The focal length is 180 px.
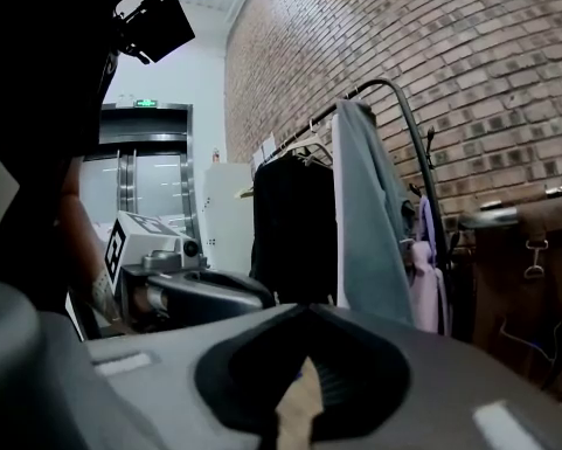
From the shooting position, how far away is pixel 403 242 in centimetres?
32.4

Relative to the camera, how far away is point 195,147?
250.4 cm

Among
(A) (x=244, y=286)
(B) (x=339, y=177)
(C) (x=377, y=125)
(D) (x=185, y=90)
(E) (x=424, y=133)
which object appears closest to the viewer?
(A) (x=244, y=286)

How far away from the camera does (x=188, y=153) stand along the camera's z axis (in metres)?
2.46

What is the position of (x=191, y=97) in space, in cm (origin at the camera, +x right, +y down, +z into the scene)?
(-157.3, -208.7, 245.7)

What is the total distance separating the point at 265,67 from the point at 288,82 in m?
0.57

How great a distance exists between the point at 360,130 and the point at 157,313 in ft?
1.52

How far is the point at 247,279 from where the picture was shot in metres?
0.17

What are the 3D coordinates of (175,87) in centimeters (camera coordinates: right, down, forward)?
(-186.4, -227.8, 235.3)

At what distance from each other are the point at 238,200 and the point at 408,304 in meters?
1.76

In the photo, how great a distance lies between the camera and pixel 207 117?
2.57 meters

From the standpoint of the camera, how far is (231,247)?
177.9 cm

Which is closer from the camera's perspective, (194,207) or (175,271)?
(175,271)

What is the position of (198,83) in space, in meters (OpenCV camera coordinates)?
(-1.540, -2.432, 2.501)

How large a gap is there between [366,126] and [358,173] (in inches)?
7.62

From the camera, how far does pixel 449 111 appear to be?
1.259ft

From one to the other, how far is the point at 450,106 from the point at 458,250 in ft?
1.72

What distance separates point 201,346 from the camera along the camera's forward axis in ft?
0.17

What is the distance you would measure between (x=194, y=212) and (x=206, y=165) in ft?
2.40

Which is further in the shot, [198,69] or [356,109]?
[198,69]

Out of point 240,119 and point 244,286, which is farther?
point 240,119

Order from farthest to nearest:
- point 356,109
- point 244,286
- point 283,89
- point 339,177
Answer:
point 283,89, point 356,109, point 339,177, point 244,286

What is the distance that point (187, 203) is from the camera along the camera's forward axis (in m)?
2.53
